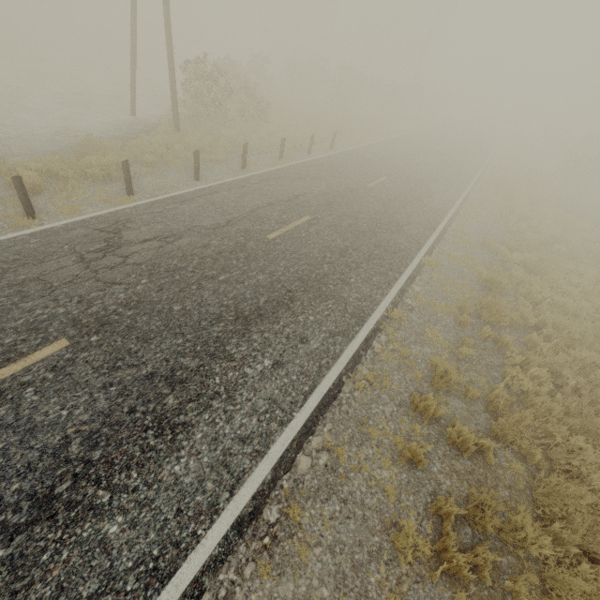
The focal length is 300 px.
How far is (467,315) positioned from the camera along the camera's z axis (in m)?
7.58

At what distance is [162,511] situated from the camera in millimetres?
3504

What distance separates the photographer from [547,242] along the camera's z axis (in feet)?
44.8

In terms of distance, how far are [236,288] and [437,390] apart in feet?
15.2

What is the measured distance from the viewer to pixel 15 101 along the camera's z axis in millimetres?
14242

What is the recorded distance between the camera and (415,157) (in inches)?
781

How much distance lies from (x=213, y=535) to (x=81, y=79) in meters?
27.8

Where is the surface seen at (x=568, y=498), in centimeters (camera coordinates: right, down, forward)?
(410, 303, 458)

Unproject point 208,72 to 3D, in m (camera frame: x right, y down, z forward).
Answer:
(-4.74, -11.80, 15.57)

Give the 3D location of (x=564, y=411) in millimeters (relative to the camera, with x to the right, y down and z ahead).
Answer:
(5556, 2330, 6293)

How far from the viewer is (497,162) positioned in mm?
25969

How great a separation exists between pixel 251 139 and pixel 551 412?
15.6 m

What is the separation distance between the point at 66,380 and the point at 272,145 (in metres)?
15.3

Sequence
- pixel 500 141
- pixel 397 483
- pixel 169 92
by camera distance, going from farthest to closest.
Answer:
pixel 500 141 → pixel 169 92 → pixel 397 483

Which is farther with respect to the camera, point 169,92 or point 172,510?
point 169,92

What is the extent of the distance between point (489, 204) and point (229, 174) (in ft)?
45.0

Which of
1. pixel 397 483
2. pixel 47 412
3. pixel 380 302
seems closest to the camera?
pixel 47 412

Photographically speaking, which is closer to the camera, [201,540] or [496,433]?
[201,540]

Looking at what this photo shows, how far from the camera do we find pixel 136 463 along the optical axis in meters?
3.78

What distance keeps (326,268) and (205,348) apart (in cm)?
393

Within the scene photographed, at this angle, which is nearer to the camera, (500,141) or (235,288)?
(235,288)

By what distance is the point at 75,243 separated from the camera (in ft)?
21.9
